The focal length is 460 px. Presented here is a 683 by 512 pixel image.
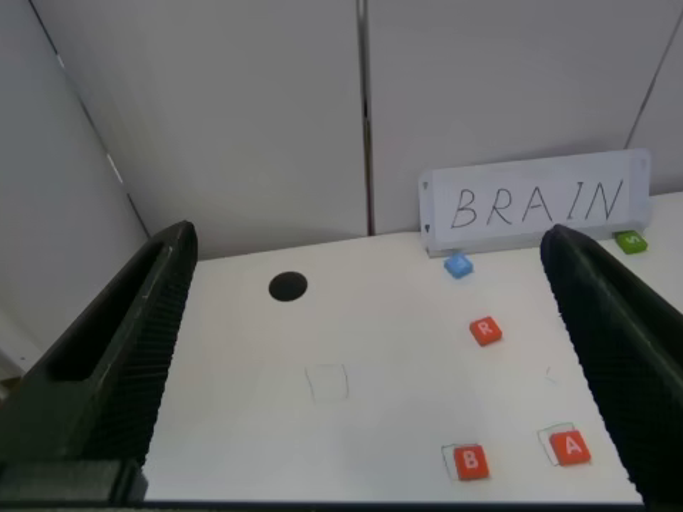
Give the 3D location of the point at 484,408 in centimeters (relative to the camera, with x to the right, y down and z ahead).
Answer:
(16.7, 17.9, 54.2)

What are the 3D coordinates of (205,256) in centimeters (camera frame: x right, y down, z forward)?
(-22.5, 0.1, 75.3)

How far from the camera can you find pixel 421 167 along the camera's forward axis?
67.5cm

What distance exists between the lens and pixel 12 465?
61mm

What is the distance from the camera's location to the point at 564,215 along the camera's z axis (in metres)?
0.704

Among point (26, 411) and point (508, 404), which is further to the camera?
point (508, 404)

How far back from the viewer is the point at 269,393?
0.573 metres

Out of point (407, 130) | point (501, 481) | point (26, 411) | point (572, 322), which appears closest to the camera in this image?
point (26, 411)

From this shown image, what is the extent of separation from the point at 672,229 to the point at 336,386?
57.5cm

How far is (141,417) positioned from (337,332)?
0.548m

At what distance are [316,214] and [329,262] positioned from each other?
0.078 metres

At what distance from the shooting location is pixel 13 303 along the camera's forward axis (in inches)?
14.92

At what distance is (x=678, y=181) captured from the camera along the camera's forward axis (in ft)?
2.567

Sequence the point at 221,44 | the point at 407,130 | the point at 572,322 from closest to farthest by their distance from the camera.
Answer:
the point at 572,322
the point at 221,44
the point at 407,130

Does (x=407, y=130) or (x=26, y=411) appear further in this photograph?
(x=407, y=130)

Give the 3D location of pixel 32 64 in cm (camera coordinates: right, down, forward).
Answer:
(-31.8, -19.7, 45.9)

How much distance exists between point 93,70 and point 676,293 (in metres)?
0.803

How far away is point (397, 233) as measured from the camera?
75.0cm

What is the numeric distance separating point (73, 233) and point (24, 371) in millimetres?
158

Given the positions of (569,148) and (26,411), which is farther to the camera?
(569,148)

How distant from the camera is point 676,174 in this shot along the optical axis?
77.2cm

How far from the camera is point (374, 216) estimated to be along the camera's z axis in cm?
73.0

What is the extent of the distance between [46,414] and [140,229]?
2.242 ft
